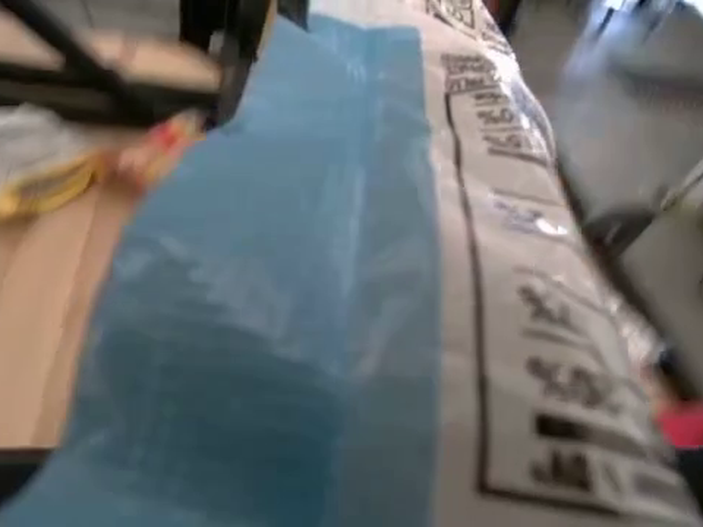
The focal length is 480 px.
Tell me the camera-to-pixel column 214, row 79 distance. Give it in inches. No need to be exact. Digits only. 22
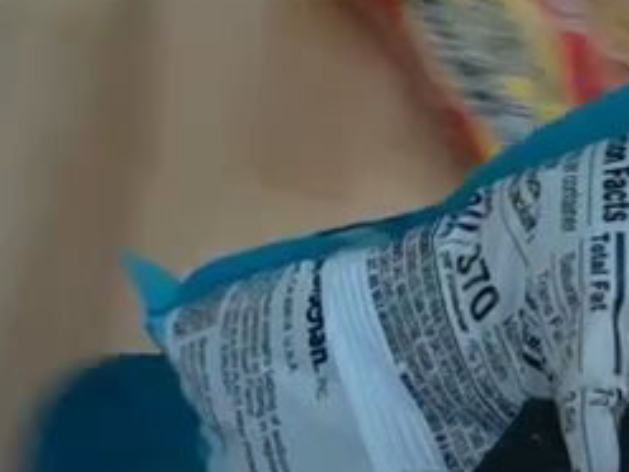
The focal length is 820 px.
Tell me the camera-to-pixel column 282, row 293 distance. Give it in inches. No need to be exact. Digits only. 5
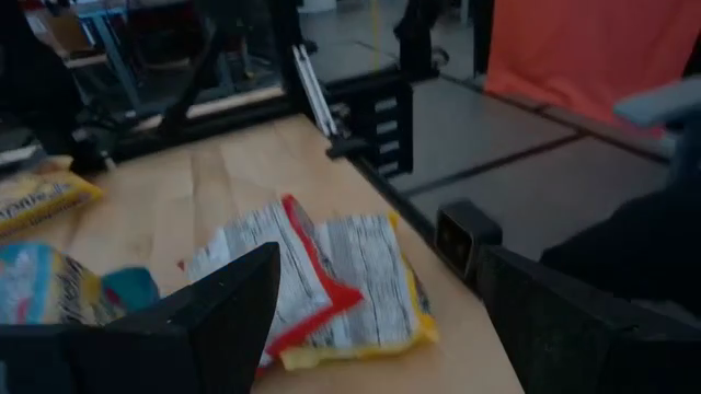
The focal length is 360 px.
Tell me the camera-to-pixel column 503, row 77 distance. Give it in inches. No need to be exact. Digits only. 112
